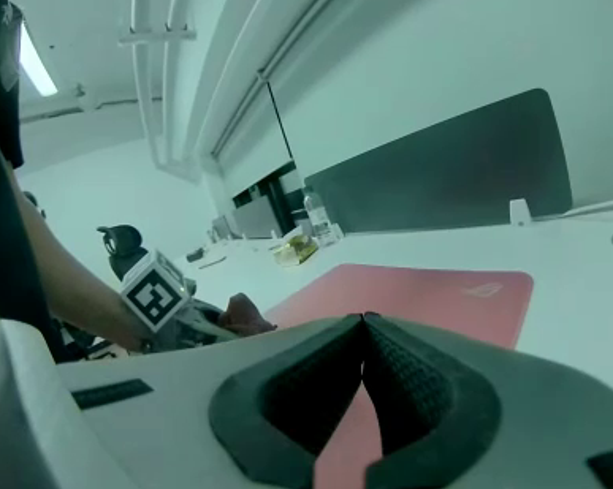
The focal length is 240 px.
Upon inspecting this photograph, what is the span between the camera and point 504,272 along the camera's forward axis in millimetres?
280

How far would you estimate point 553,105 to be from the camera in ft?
1.08

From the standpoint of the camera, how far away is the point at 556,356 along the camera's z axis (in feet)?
0.47

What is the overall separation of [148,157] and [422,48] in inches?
140.95

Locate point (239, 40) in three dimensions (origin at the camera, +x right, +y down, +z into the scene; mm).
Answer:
(-433, -1082, 1048)

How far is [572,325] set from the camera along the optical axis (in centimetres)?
15.1

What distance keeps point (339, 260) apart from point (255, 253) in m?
0.65

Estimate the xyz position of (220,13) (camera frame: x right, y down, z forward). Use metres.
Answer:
(-0.527, -1.144, 0.907)

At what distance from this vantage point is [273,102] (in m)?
1.35

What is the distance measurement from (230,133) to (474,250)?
90.07 inches

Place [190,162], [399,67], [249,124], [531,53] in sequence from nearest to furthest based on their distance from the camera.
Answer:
[531,53] < [399,67] < [249,124] < [190,162]

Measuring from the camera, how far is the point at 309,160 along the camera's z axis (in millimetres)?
1293

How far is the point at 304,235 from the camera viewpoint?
2.791ft

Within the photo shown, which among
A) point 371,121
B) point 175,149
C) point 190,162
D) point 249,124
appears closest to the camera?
point 371,121

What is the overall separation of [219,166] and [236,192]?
1.649 feet

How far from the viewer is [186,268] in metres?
1.64

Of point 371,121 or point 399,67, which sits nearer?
point 399,67

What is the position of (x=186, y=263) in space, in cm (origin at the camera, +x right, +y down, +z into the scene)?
(-92.7, 16.6, 187.4)

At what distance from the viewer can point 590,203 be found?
35.6cm

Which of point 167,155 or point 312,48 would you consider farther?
point 167,155

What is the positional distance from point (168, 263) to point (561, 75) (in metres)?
0.91

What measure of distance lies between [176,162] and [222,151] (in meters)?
1.02

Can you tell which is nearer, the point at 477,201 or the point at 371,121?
the point at 477,201
